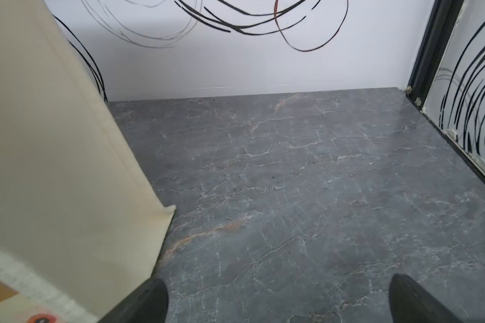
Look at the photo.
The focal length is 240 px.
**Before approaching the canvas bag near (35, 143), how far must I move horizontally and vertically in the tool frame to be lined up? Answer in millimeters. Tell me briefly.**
It's 134 mm to the left and 34 mm up.

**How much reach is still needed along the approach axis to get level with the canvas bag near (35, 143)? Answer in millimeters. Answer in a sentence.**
Only counting the approach direction, the canvas bag near (35, 143) is forward of the fingertip plane by 55 mm.

